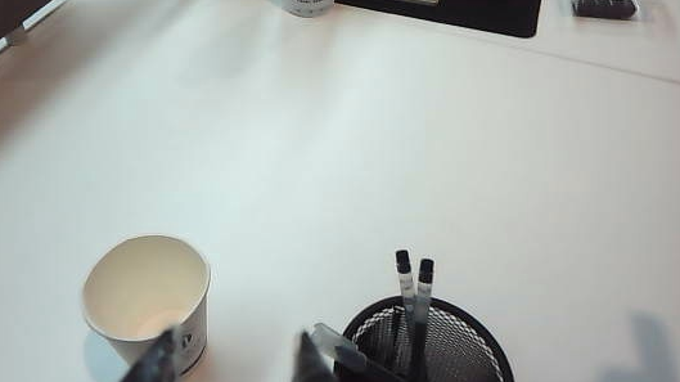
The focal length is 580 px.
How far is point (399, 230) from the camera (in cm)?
47.8
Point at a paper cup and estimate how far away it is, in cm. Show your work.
Pixel: (148, 286)
Edges: (82, 298), (205, 306)
Size in the image = sqrt((205 - 82)^2 + (306 - 298)^2) = 123 px
Real size: about 7.3 cm
Depth = focal length * real size / size in the image = 580 * 7.3 / 123 = 34.4 cm
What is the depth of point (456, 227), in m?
0.480
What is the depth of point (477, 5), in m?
0.708
